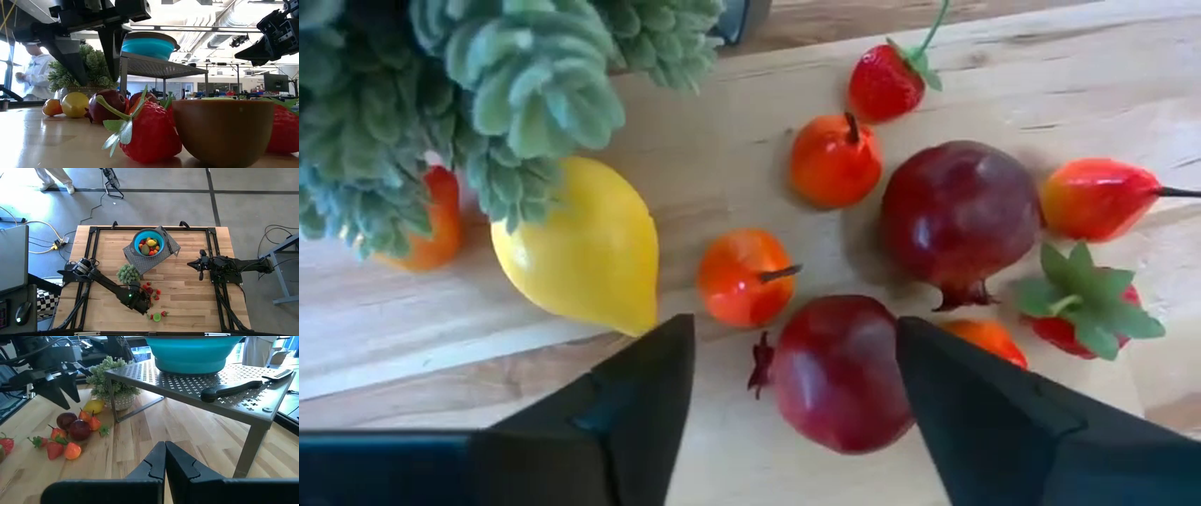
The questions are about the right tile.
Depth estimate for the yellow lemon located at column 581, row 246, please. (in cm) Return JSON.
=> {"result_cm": 12.9}
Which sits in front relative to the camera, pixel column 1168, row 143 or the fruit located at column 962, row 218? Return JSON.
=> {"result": "fruit located at column 962, row 218"}
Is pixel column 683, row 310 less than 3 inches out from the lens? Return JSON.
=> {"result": false}
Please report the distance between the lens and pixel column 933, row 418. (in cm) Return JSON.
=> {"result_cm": 8.5}
